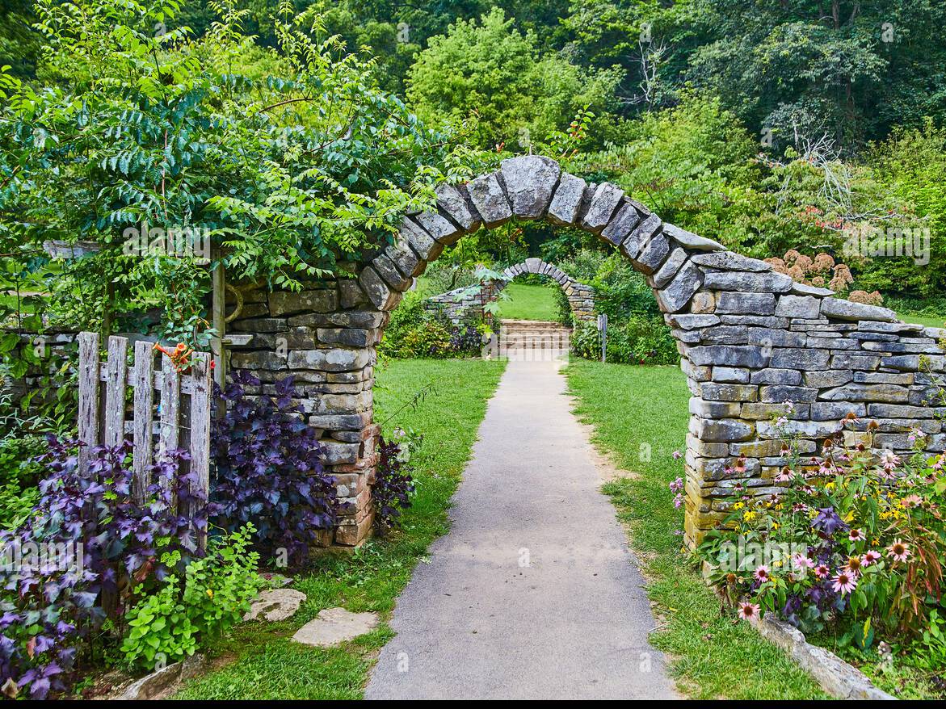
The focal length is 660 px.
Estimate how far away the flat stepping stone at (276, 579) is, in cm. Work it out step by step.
Edges: (260, 578), (291, 578)
True size ≈ 22.6 cm
Size in pixels = 291 − 260 = 31 px
Distance = focal length × true size ÷ size in pixels = 660 × 22.6 ÷ 31 = 481.2 cm
